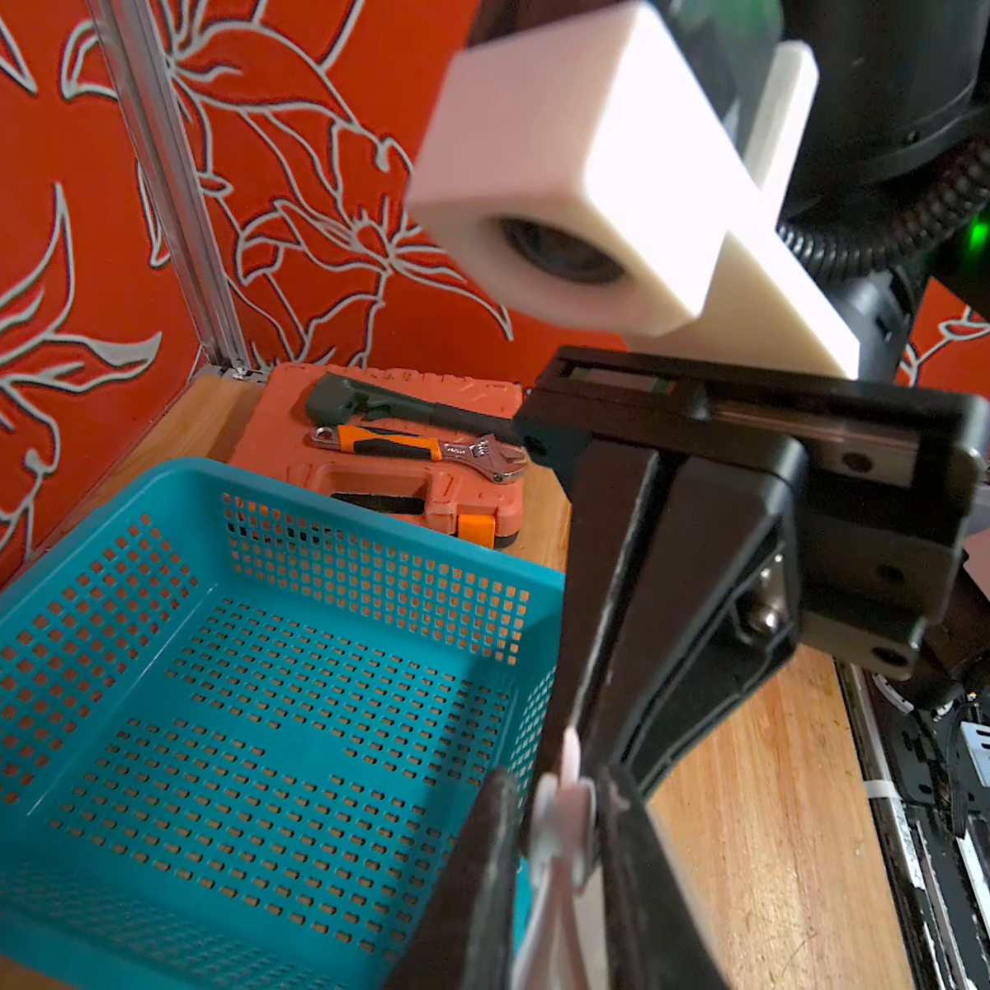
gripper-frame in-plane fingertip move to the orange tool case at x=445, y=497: left by 0.101 m, then down by 0.156 m
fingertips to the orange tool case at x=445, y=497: 0.428 m
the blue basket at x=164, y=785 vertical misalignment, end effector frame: down by 0.255 m
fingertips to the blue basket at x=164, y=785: 0.412 m
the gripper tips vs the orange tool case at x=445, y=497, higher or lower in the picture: lower
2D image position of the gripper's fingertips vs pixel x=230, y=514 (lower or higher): lower
